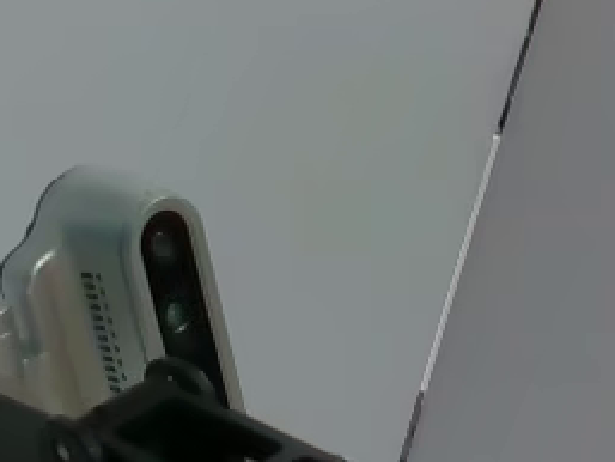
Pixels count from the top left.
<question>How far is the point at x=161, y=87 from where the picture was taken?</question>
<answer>roughly 0.865m</answer>
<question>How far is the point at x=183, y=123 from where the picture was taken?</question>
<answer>roughly 0.873m</answer>
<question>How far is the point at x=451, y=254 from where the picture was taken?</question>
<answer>roughly 0.952m</answer>
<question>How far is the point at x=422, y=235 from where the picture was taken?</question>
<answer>roughly 0.943m</answer>
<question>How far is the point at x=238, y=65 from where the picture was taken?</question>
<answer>roughly 0.884m</answer>
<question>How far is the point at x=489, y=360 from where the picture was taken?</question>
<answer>roughly 0.904m</answer>
